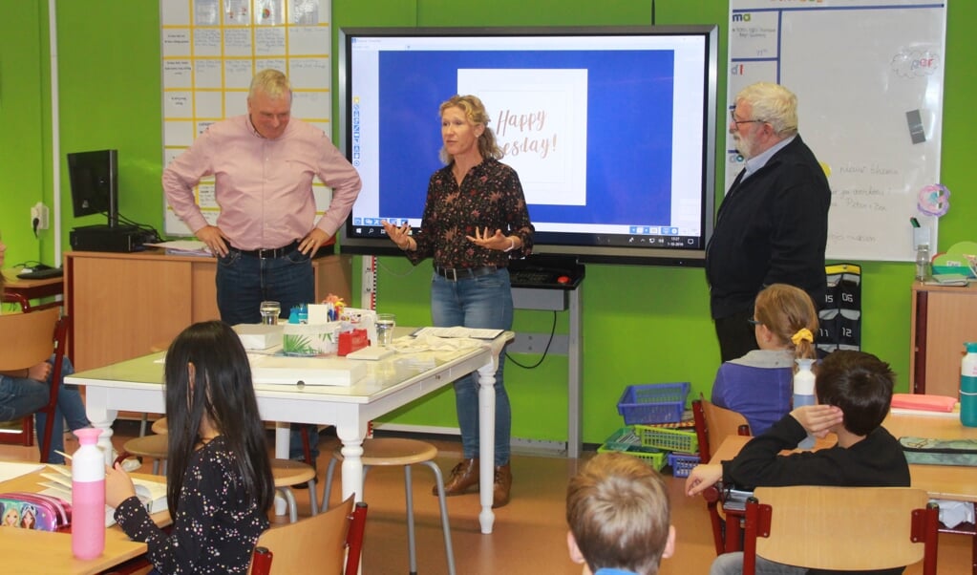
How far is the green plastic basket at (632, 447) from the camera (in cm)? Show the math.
Edges: (603, 443), (667, 463)
Actual span ≈ 31.1 cm
Span in pixels = √((667 - 603)² + (463 - 443)²) = 67 px
Focal length ≈ 1090 px
Depth = focal length × actual span / span in pixels = 1090 × 31.1 / 67 = 506.0 cm
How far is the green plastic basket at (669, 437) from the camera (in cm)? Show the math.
Edges: (638, 437), (698, 441)
Actual span ≈ 27.2 cm
Span in pixels = √((698 - 638)² + (441 - 437)²) = 60 px
Depth = focal length × actual span / span in pixels = 1090 × 27.2 / 60 = 494.1 cm
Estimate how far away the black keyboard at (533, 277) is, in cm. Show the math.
Edges: (510, 277), (556, 279)
Actual span ≈ 21.6 cm
Span in pixels = √((556 - 510)² + (279 - 277)²) = 46 px
Depth = focal length × actual span / span in pixels = 1090 × 21.6 / 46 = 511.8 cm
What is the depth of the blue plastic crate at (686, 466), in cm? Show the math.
Edges: (668, 461), (700, 461)
Actual span ≈ 14.7 cm
Span in pixels = 700 - 668 = 32 px
Depth = focal length × actual span / span in pixels = 1090 × 14.7 / 32 = 500.7 cm
